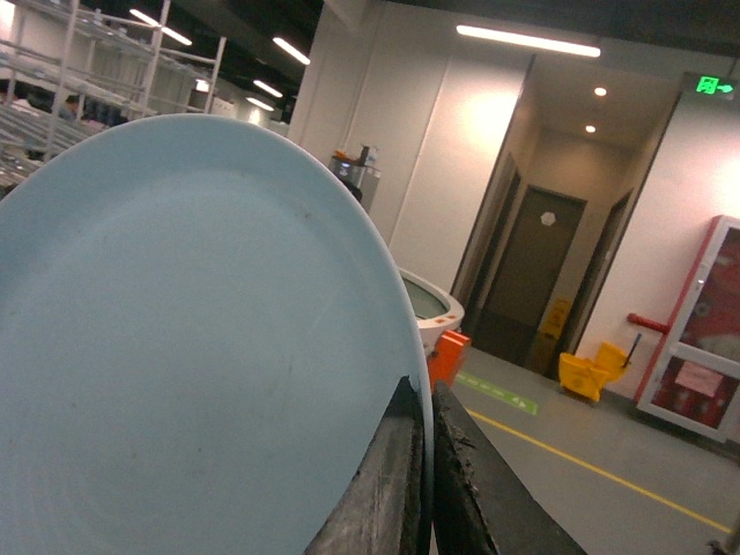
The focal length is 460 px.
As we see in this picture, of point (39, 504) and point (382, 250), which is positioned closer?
point (382, 250)

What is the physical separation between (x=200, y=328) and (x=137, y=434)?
1.39 inches

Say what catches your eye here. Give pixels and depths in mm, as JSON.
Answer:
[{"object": "round pale-blue tray", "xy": [198, 370], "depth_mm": 135}]

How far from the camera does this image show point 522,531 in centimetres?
6.2

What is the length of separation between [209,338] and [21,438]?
0.067m

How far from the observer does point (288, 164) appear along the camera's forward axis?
12.6 cm

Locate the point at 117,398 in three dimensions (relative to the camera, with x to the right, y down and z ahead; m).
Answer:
(-0.079, 0.034, 0.141)

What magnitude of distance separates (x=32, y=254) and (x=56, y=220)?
1.4cm

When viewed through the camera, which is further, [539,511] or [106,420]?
[106,420]

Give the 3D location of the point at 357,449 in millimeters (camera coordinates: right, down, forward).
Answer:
(-5, 38, 109)

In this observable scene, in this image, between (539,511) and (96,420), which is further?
(96,420)

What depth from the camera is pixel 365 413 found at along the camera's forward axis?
10.3 centimetres

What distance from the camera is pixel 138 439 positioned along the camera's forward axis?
0.442 ft

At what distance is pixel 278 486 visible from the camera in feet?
0.383

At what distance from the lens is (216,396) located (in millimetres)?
131

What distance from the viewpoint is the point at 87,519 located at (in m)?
0.130

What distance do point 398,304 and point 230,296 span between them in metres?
0.060

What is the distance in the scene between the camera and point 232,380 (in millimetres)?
130
